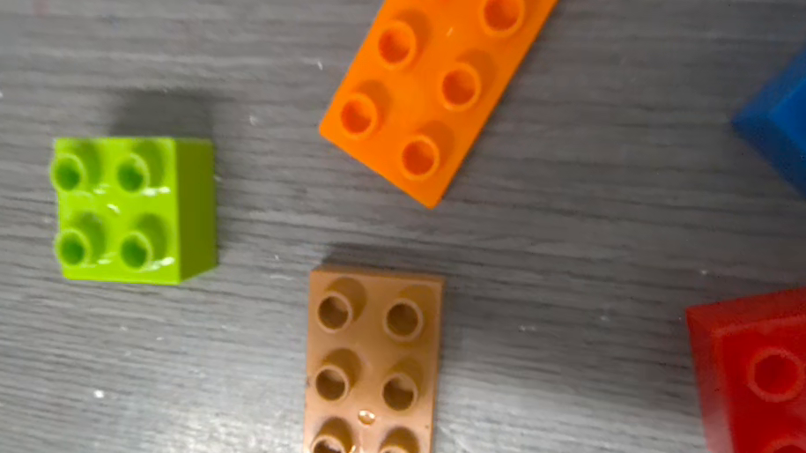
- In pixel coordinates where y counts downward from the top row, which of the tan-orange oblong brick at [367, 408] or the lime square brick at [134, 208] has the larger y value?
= the tan-orange oblong brick
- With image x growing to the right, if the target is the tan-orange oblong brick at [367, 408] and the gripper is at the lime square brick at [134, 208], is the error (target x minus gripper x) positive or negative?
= positive
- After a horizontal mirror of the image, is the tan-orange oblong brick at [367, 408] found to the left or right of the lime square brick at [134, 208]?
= left
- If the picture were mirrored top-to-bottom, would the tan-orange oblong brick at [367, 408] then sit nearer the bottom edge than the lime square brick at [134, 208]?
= no
